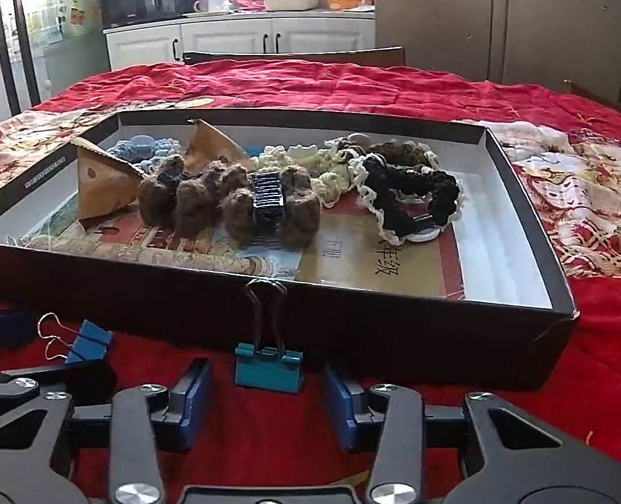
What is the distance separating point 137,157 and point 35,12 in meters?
1.97

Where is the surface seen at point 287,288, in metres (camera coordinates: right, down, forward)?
(-0.008, 0.013, 0.149)

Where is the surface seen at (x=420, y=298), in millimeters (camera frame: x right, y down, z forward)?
(37, 15, 143)

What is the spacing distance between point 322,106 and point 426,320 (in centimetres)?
37.0

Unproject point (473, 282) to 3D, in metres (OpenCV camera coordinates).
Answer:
(0.082, 0.015, 0.208)

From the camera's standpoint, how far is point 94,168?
24.6 cm

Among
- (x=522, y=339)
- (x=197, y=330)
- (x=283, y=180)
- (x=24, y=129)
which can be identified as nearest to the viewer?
(x=522, y=339)

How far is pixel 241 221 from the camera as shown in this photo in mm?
222

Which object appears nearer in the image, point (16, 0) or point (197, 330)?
point (197, 330)

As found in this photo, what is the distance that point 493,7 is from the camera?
3.853 ft

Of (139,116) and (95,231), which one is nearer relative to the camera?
(95,231)

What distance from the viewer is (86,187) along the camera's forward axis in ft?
0.80

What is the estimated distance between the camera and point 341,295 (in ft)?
0.48

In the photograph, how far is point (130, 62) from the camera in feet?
6.34

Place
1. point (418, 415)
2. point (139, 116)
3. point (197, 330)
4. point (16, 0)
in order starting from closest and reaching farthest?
point (418, 415)
point (197, 330)
point (139, 116)
point (16, 0)

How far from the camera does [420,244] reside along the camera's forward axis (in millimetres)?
237

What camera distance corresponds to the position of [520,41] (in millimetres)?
1208

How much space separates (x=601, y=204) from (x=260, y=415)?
306 millimetres

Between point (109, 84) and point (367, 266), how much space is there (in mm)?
619

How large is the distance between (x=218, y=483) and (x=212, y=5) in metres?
2.14

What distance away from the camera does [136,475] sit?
5.7cm

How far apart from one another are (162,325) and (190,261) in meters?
0.06

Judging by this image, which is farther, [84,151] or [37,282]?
[84,151]
